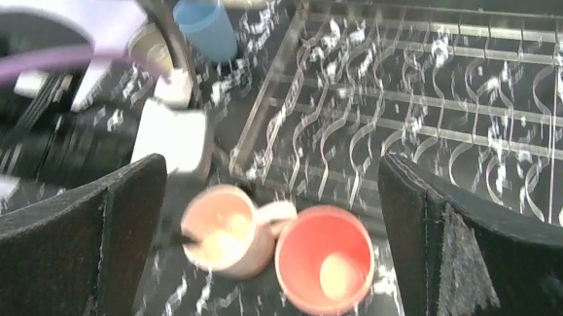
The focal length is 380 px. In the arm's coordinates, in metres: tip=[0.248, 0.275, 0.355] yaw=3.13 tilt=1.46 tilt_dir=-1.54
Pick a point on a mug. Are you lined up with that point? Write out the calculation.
Mug: pixel (237, 232)
Going straight down, the gripper lands at: (370, 289)
Offset right in the image ≈ -0.162 m
Offset up in the image ≈ 0.077 m
Image right, in the arm's axes = (cos(yaw), sin(yaw)) = (cos(3.13), sin(3.13)) = (-1.000, 0.012)
Image up, in the arm's axes = (-sin(yaw), cos(yaw)) = (-0.012, -1.000)
Move = offset right × image right + offset up × image up = -0.162 × (-1.000, 0.012) + 0.077 × (-0.012, -1.000) = (0.161, -0.079) m
Goal = tip + move = (0.248, 0.275) + (0.161, -0.079) = (0.409, 0.196) m
Distance to move = √(0.161² + (-0.079)²) = 0.179 m
Lined up (within 0.02 m)? 0.179 ≥ 0.02, so no
